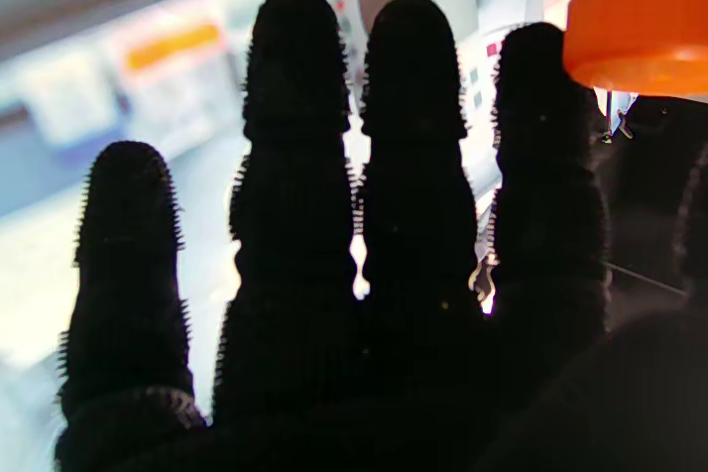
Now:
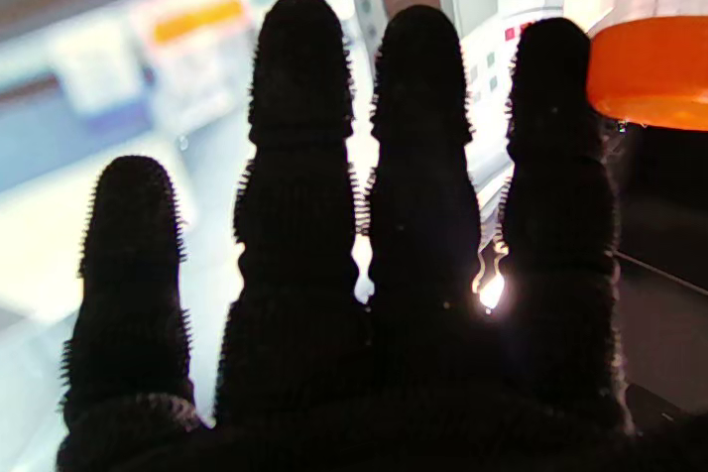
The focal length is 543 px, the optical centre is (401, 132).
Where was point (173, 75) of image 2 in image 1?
[149, 102]
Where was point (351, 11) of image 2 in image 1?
hidden
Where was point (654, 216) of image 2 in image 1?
[646, 226]
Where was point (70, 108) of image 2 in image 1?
[42, 140]
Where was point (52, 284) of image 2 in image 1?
[28, 322]
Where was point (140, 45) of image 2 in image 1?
[114, 72]
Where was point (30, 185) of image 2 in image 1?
[1, 223]
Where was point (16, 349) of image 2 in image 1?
out of view
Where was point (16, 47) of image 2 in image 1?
out of view
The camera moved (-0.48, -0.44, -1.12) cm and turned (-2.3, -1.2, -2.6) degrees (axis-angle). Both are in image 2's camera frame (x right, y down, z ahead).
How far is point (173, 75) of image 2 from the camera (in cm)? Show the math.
In image 1: (149, 102)
Lens distortion: small
Without the rotation = (149, 102) rotated by (2.3, 1.2, 2.6) degrees = (164, 69)
Parallax in x = 164 - 173 = -9 px, too small to triangulate
Depth by eye ≈ 61.8 cm
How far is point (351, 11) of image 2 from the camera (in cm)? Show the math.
In image 1: hidden, so can't triangulate
Depth by eye ≈ 83.8 cm
